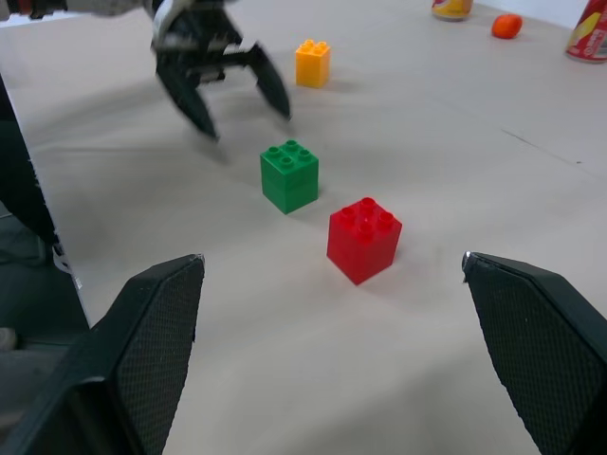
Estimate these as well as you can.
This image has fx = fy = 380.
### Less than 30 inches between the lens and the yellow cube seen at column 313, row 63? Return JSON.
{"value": true}

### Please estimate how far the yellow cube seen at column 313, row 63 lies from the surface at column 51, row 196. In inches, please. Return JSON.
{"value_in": 10.9}

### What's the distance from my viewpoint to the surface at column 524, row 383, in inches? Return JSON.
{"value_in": 2.9}

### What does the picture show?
A wrist-camera view of a pale tabletop with red, green and yellow-orange toy blocks, two dark grippers, and cans and a small red-orange object near the far edge.

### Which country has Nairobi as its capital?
Kenya

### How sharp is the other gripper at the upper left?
Blurry

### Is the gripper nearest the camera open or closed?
Open

